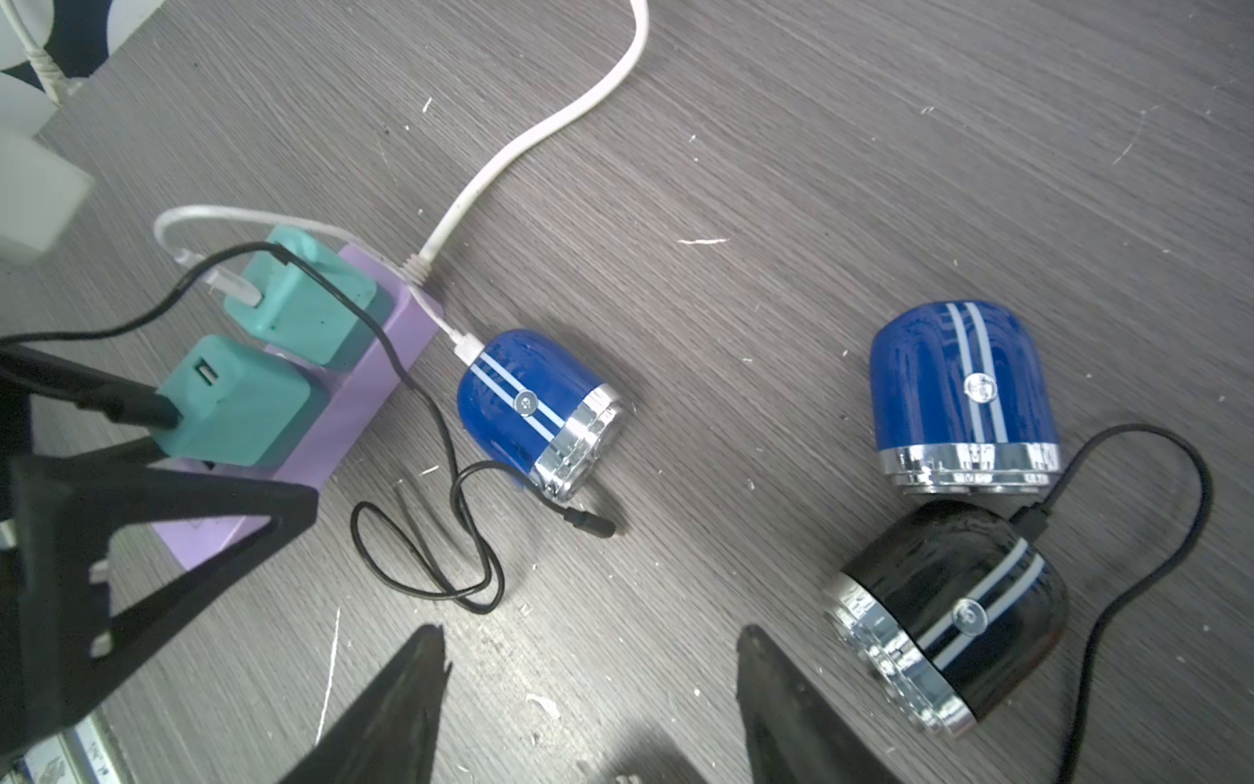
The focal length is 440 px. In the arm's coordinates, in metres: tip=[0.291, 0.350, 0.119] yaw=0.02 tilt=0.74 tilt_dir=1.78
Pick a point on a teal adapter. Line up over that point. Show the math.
Teal adapter: at (245, 401)
Going straight down, the gripper lands at: (649, 583)
Offset right in the picture: about -0.151 m
Offset up in the picture: about 0.066 m
Picture right, in the arm's axes = (cos(yaw), sin(yaw)) = (cos(0.02), sin(0.02)) = (1.000, 0.020)
Picture up, in the arm's axes = (-sin(yaw), cos(yaw)) = (-0.020, 1.000)
Move = offset right * picture right + offset up * picture up = -0.151 * (1.000, 0.020) + 0.066 * (-0.020, 1.000) = (-0.152, 0.063) m
Goal = tip + move = (0.291, 0.350) + (-0.152, 0.063) = (0.139, 0.413) m
Length of the move = sqrt((-0.152)^2 + 0.063^2) = 0.165 m
Lined up before the move (within 0.02 m)? 0.165 >= 0.02, so no
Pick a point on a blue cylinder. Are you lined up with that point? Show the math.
Blue cylinder: at (964, 417)
Going straight down, the gripper lands at: (649, 583)
Offset right in the picture: about 0.117 m
Offset up in the picture: about 0.058 m
Picture right, in the arm's axes = (cos(yaw), sin(yaw)) = (cos(0.02), sin(0.02)) = (1.000, 0.020)
Picture up, in the arm's axes = (-sin(yaw), cos(yaw)) = (-0.020, 1.000)
Move = offset right * picture right + offset up * picture up = 0.117 * (1.000, 0.020) + 0.058 * (-0.020, 1.000) = (0.116, 0.060) m
Goal = tip + move = (0.291, 0.350) + (0.116, 0.060) = (0.407, 0.410) m
Length of the move = sqrt(0.116^2 + 0.060^2) = 0.131 m
Lined up (within 0.02 m)? 0.131 >= 0.02, so no
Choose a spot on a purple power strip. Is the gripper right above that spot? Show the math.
Purple power strip: at (359, 390)
Going straight down, the gripper lands at: (649, 583)
Offset right in the picture: about -0.137 m
Offset up in the picture: about 0.081 m
Picture right, in the arm's axes = (cos(yaw), sin(yaw)) = (cos(0.02), sin(0.02)) = (1.000, 0.020)
Picture up, in the arm's axes = (-sin(yaw), cos(yaw)) = (-0.020, 1.000)
Move = offset right * picture right + offset up * picture up = -0.137 * (1.000, 0.020) + 0.081 * (-0.020, 1.000) = (-0.139, 0.078) m
Goal = tip + move = (0.291, 0.350) + (-0.139, 0.078) = (0.152, 0.428) m
Length of the move = sqrt((-0.139)^2 + 0.078^2) = 0.159 m
Lined up (within 0.02 m)? 0.159 >= 0.02, so no
